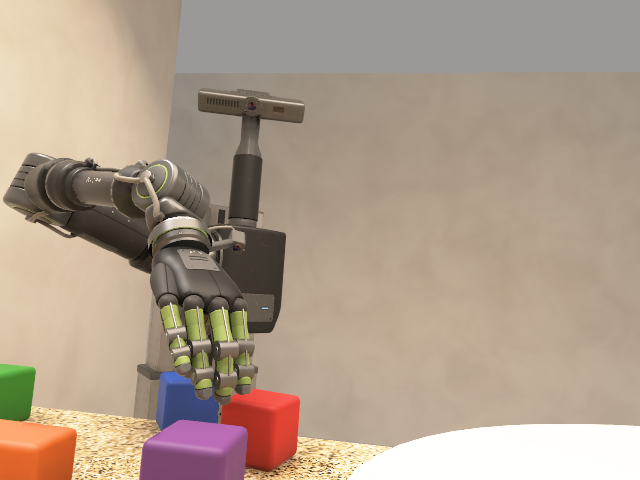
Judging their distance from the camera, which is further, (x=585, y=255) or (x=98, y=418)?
(x=585, y=255)

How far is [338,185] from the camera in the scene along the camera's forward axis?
349.6cm

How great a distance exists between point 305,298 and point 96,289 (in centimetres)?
164.4

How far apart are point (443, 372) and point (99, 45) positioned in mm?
2795

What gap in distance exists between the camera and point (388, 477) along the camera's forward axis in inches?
8.25

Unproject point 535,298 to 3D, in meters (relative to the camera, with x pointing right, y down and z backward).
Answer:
(1.477, 0.401, -3.213)

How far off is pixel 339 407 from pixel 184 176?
10.090 ft

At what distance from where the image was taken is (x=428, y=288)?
3320 millimetres

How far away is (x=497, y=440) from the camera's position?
276 mm

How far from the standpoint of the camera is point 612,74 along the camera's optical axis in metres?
3.31

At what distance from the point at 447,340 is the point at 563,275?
0.90 meters

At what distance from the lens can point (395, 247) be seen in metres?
3.38

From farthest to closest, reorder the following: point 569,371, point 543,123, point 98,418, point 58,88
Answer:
1. point 543,123
2. point 569,371
3. point 58,88
4. point 98,418

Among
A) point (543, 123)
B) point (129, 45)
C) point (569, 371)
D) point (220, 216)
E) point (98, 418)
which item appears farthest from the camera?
point (543, 123)

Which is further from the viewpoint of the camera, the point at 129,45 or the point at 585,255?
the point at 585,255

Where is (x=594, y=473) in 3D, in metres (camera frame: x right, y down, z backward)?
(0.136, 0.115, -0.232)

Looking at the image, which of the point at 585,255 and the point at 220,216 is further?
the point at 585,255

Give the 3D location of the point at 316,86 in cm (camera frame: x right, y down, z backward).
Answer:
(-2.7, -118.1, -360.8)

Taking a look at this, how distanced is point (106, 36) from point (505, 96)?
2651 mm

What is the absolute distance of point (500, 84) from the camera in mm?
3411

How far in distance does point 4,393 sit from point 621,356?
139.45 inches

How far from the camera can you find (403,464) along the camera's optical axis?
0.744 feet

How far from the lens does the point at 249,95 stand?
0.96 m
